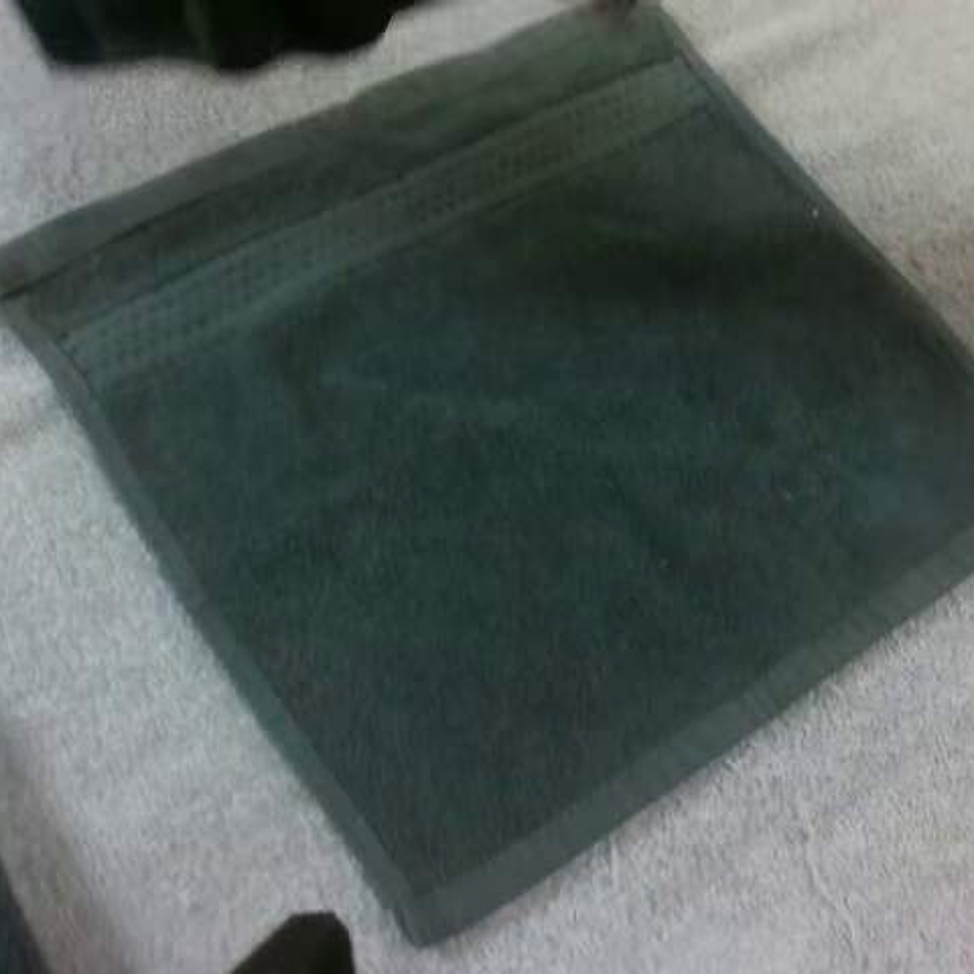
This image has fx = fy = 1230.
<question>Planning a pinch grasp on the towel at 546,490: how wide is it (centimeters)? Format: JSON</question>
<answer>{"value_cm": 24.0}</answer>
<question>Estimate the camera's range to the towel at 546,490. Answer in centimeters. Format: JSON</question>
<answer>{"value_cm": 35.3}</answer>
